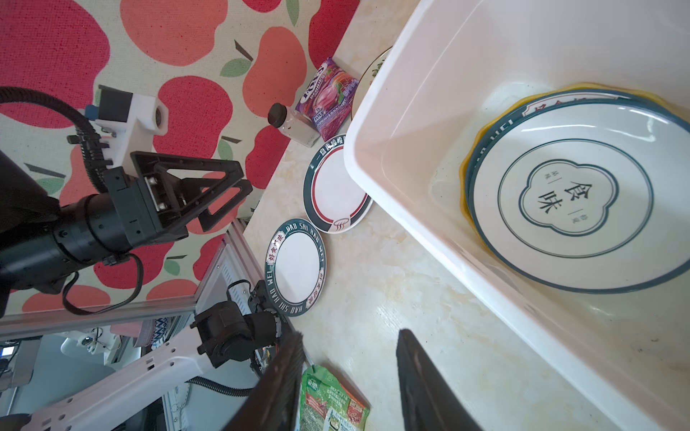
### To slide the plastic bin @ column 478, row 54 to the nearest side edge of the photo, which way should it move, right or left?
right

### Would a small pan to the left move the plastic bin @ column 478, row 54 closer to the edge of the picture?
yes

